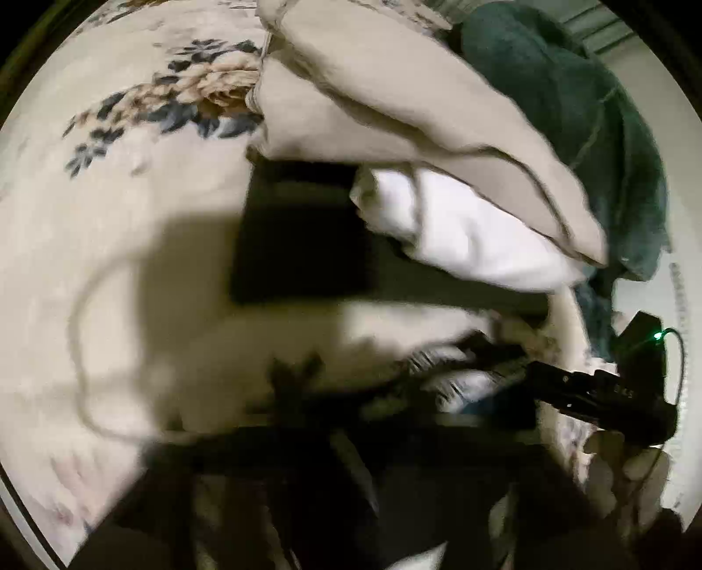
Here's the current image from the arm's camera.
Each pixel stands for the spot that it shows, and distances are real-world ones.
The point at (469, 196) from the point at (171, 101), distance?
roughly 25.3 cm
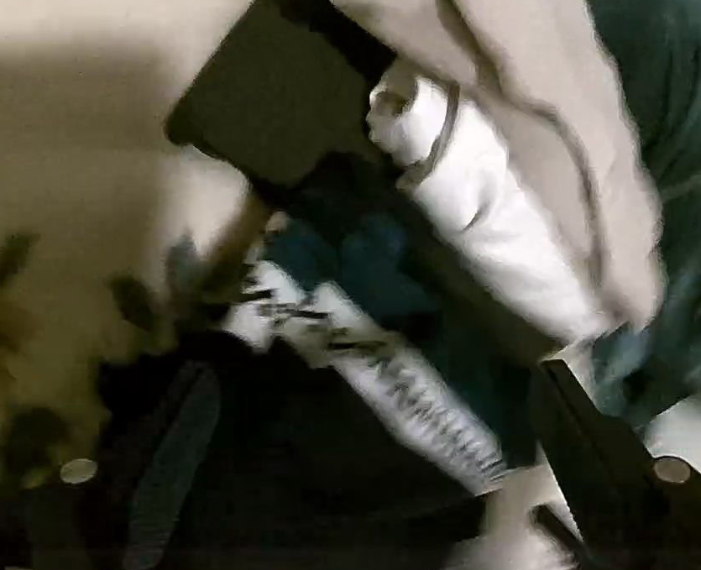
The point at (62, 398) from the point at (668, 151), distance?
roughly 62.9 cm
